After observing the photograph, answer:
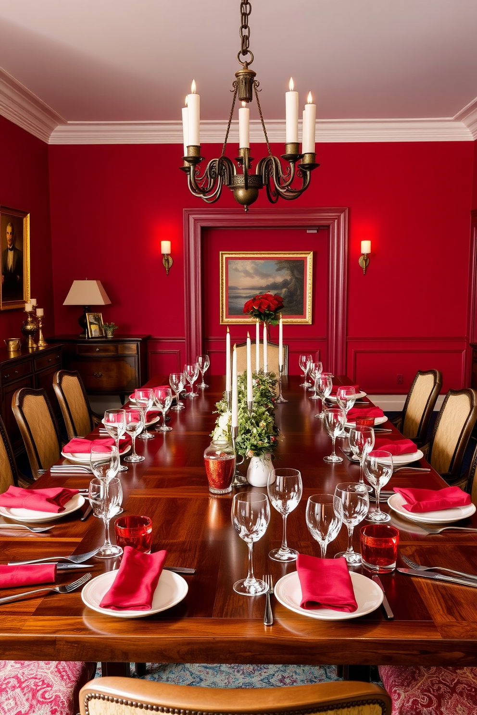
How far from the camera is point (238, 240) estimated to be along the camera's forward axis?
21.8ft

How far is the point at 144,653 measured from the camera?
117cm

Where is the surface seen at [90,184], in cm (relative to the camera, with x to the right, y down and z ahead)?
(-161, -189, 635)

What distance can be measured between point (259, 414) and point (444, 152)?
17.6 feet

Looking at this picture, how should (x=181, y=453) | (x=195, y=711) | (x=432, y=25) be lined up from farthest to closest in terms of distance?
1. (x=432, y=25)
2. (x=181, y=453)
3. (x=195, y=711)

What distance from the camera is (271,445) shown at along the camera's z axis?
1.98 meters

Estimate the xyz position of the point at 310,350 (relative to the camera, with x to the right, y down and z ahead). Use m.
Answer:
(0.83, -0.09, 6.74)

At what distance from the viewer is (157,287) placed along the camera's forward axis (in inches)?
256

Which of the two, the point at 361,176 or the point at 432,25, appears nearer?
the point at 432,25

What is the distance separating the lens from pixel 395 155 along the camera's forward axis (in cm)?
628

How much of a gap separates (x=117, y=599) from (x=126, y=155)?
582cm

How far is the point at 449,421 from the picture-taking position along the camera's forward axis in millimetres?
2979

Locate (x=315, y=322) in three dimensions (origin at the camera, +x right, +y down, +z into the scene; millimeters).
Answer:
(886, -403, 6723)

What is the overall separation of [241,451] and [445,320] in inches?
203

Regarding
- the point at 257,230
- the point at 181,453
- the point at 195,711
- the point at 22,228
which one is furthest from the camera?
the point at 257,230

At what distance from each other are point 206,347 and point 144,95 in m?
2.74

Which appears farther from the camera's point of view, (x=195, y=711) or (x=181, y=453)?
(x=181, y=453)

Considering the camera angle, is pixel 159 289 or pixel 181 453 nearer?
pixel 181 453

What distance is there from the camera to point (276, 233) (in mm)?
6617

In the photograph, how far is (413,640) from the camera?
3.79ft

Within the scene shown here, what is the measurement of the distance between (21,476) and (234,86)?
200 cm

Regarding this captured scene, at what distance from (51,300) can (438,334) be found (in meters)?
4.33

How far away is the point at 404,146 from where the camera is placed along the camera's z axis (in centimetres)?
626
